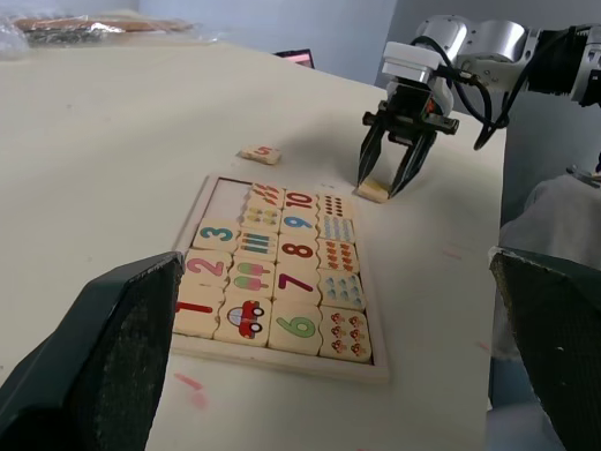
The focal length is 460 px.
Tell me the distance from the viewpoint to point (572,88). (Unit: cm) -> Point (572,88) appears at a camera distance of 39.8 cm.
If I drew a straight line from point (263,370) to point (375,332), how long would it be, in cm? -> The Euclidean distance from point (263,370) to point (375,332) measures 7.2 cm.
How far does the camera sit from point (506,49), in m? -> The distance from the camera to point (506,49) is 0.403 m.
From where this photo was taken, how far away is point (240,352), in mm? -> Point (240,352) lies at roughly 226 mm from the camera.
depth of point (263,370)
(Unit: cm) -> The distance from the camera to point (263,370) is 22.0 cm.
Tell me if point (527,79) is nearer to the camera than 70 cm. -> yes
